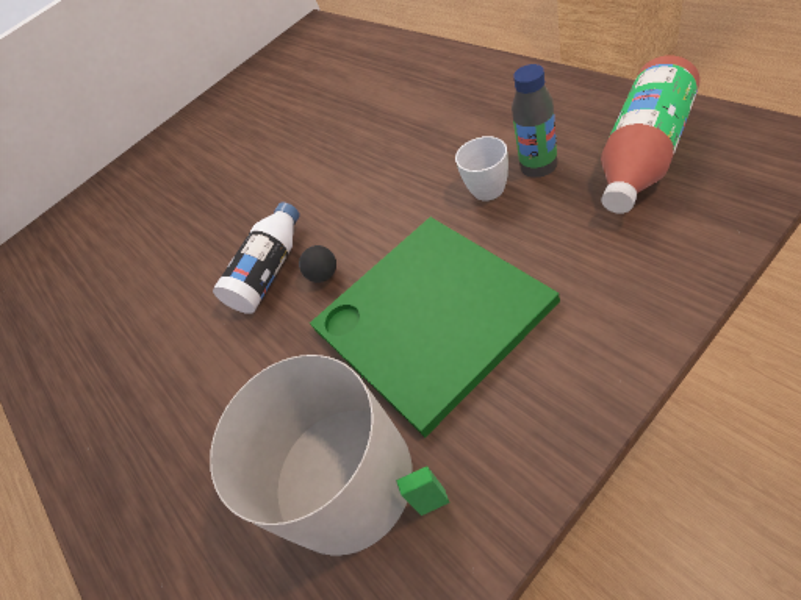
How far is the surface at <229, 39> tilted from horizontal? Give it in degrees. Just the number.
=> 90
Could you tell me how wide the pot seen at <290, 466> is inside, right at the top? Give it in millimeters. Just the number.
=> 126
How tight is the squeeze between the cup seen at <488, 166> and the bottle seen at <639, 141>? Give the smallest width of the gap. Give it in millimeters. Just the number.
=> 97
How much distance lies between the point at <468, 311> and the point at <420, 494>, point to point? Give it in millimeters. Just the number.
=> 188
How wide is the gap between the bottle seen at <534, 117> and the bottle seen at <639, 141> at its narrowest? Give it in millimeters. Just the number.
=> 55
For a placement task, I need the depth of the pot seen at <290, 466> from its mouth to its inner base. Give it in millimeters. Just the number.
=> 103
